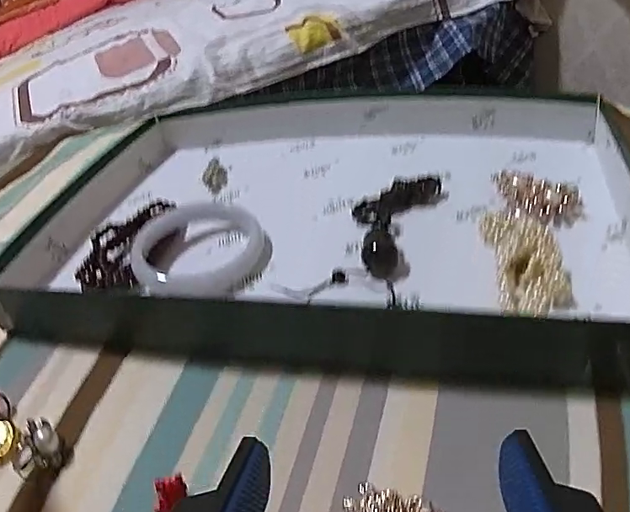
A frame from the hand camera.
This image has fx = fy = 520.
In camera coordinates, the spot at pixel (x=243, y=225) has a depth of 0.274 m.
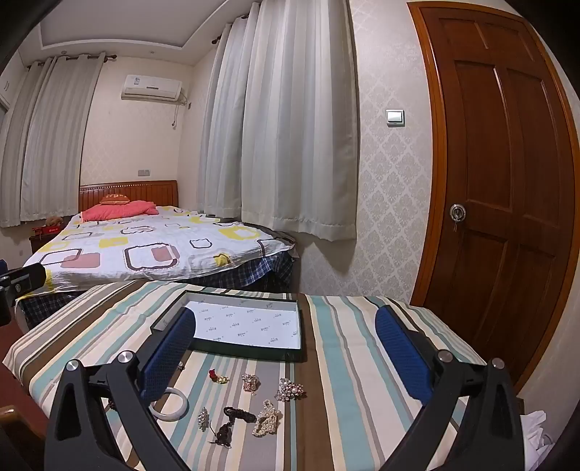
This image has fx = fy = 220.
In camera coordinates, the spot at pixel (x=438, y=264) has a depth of 0.759 m.
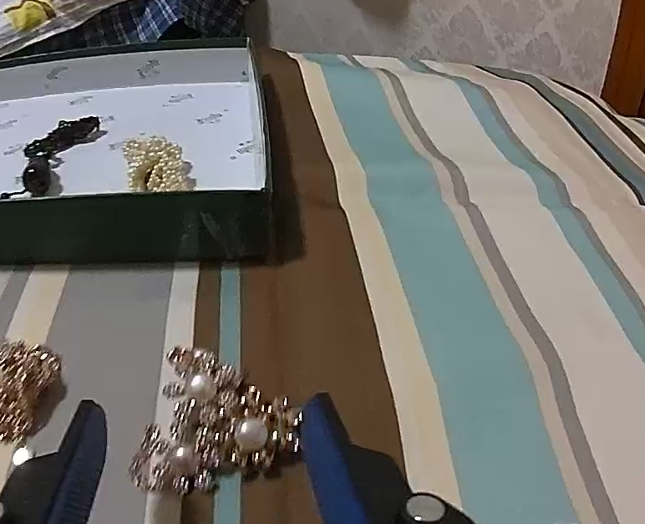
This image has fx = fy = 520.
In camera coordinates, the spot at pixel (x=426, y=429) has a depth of 0.158 m.
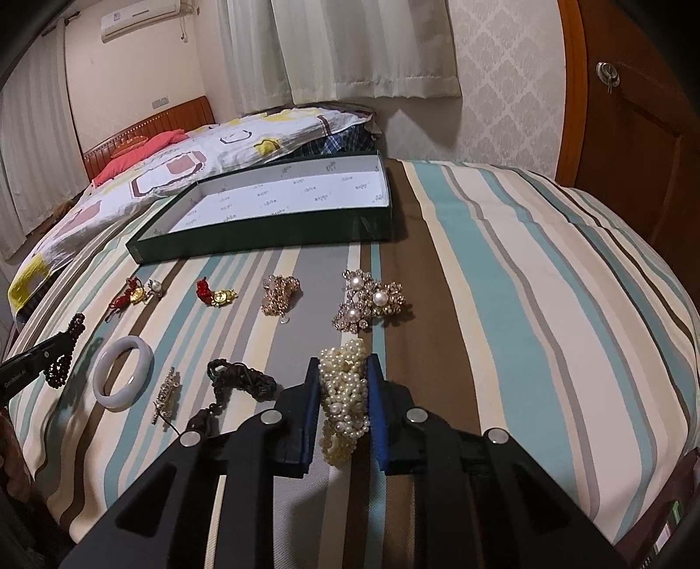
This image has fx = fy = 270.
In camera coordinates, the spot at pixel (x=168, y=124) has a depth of 1.763 m.
